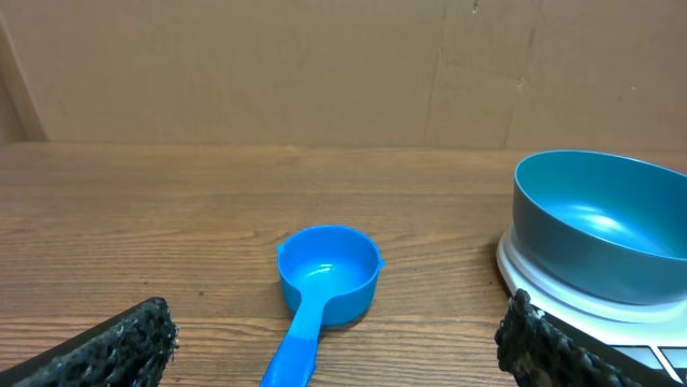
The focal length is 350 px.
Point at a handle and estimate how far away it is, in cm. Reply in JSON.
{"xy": [290, 371], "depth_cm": 20.4}
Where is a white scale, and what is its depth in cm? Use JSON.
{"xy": [642, 329], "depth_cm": 26.5}
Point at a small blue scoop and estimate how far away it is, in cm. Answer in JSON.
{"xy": [330, 262], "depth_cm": 33.3}
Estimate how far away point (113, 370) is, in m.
0.074
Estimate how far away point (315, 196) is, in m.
0.469
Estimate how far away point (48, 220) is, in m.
0.407
